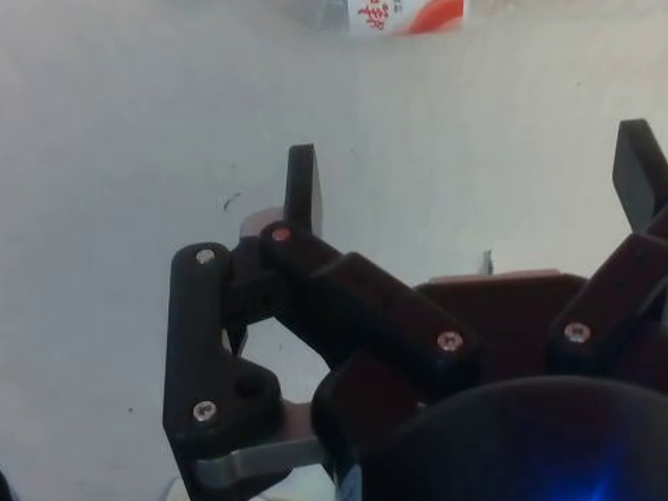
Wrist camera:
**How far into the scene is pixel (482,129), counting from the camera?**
Close to 44.9 centimetres.

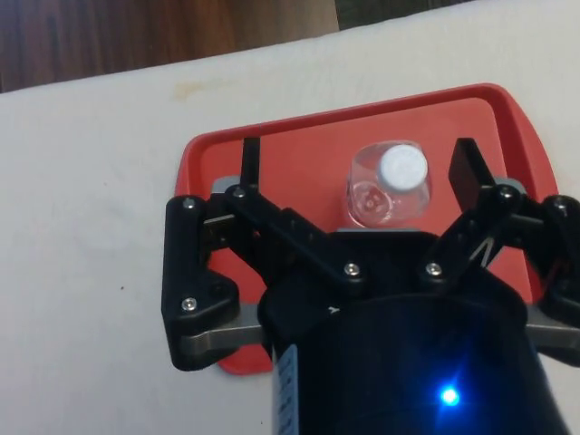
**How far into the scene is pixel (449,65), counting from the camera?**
Close to 59.9 centimetres.

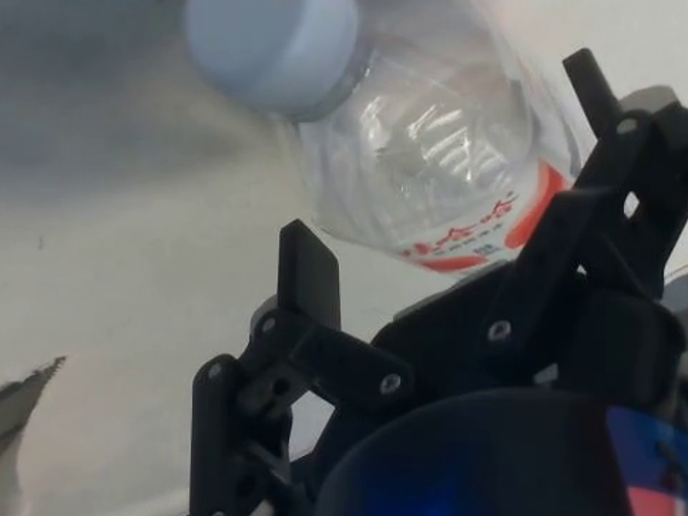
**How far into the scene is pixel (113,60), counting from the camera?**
Close to 21.3 centimetres.

